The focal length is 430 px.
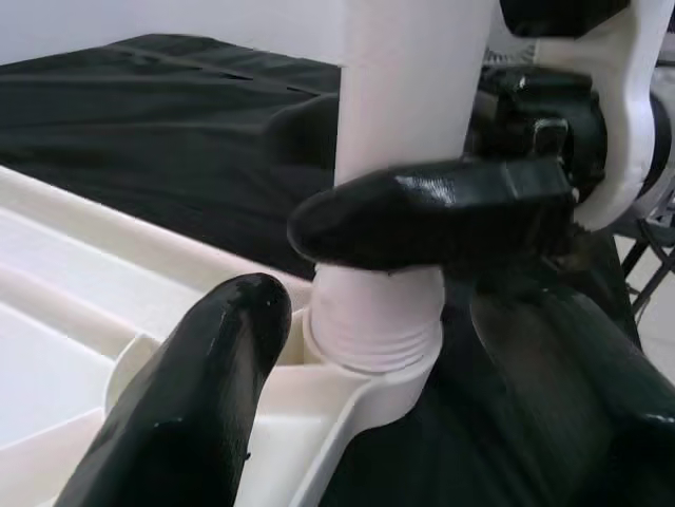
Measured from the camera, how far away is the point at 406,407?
0.178 m

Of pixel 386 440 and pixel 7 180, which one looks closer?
pixel 386 440

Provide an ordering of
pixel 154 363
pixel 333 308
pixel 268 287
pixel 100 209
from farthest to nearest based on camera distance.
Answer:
pixel 100 209
pixel 333 308
pixel 268 287
pixel 154 363

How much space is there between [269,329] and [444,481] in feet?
0.391

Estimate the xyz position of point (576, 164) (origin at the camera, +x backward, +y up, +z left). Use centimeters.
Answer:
(-12.9, 2.7, -7.2)

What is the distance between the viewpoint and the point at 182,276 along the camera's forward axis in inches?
8.24

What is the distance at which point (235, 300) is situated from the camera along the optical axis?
76 millimetres

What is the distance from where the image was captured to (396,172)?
0.095 meters

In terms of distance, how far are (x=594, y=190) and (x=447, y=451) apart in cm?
11.4

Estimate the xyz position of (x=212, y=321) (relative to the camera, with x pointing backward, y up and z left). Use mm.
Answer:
(-69, -11, 21)

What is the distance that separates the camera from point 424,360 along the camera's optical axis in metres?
0.165

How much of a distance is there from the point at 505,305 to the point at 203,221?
245 mm

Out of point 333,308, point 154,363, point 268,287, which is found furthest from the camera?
point 333,308

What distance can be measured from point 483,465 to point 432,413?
2.8 cm

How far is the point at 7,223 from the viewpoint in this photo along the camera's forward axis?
252 mm

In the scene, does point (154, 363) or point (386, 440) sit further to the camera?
point (386, 440)

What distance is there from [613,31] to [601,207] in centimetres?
5.2

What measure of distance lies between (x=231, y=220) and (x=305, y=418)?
0.168 meters

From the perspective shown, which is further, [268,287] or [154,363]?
[268,287]

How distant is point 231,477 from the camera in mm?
68

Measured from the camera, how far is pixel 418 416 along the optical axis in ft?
0.605

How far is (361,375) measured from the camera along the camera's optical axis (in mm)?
159

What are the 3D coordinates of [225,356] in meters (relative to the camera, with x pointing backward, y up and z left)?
(-0.064, -0.016, 0.017)
